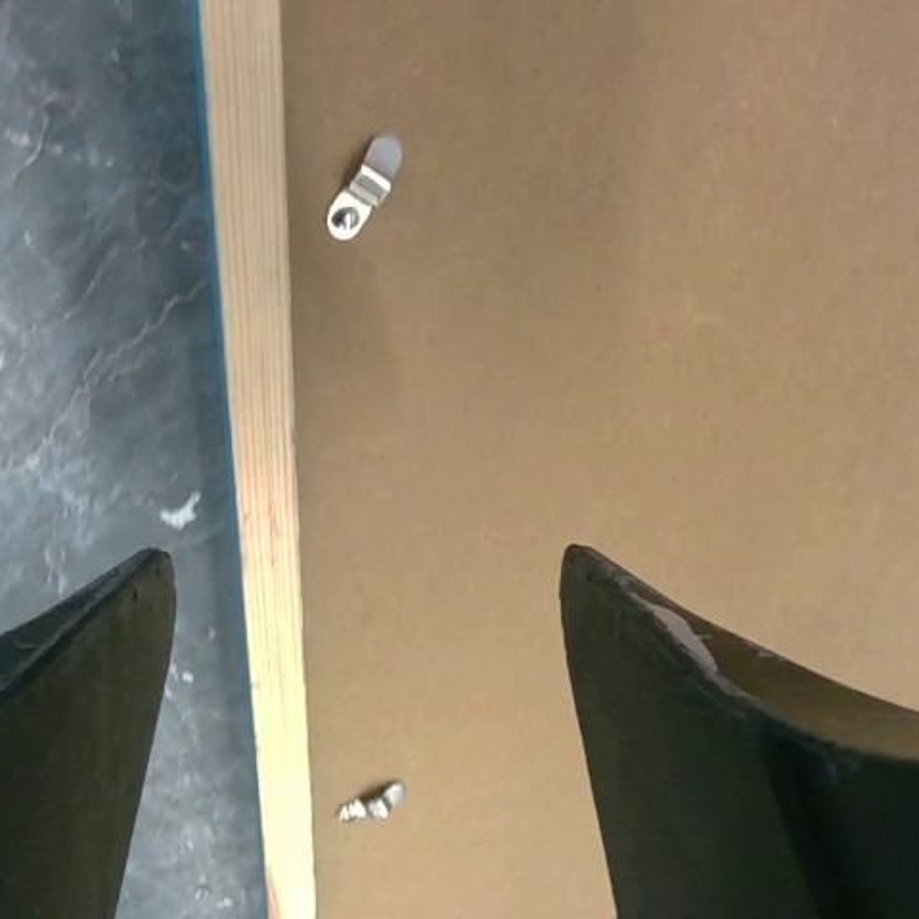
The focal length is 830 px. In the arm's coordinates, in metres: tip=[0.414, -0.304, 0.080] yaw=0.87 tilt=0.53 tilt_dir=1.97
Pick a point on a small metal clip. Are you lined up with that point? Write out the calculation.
Small metal clip: pixel (353, 205)
Going straight down, the gripper lands at: (306, 450)
Offset right in the image ≈ 0.013 m
Offset up in the image ≈ 0.056 m
Image right, in the arm's axes = (cos(yaw), sin(yaw)) = (cos(0.87), sin(0.87)) = (0.645, 0.764)
Image up, in the arm's axes = (-sin(yaw), cos(yaw)) = (-0.764, 0.645)
Move = offset right * image right + offset up * image up = 0.013 * (0.645, 0.764) + 0.056 * (-0.764, 0.645) = (-0.034, 0.046) m
New position = tip + move = (0.414, -0.304) + (-0.034, 0.046) = (0.380, -0.258) m
Distance to move = sqrt((-0.034)^2 + 0.046^2) = 0.057 m
Lined up (within 0.02 m)? 0.057 >= 0.02, so no
